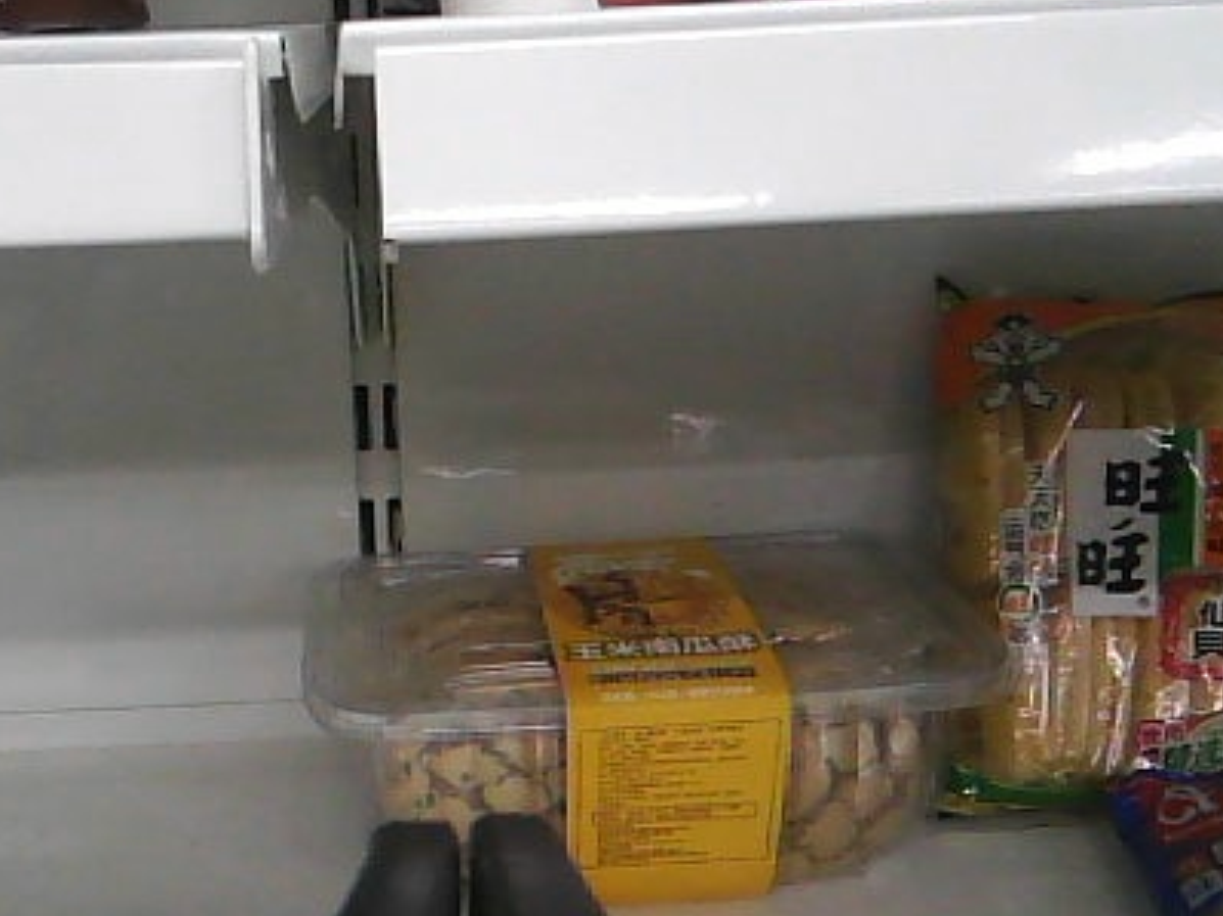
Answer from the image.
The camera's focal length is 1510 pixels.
Q: Judging by the image, how wide do you think the yellow label at (675,684) is?
(1) 0.13 meters
(2) 0.07 meters
A: (2)
Q: Who is nearer to the camera, the snack bag at (1089,415) or the yellow label at (675,684)?
(1) the snack bag
(2) the yellow label
A: (2)
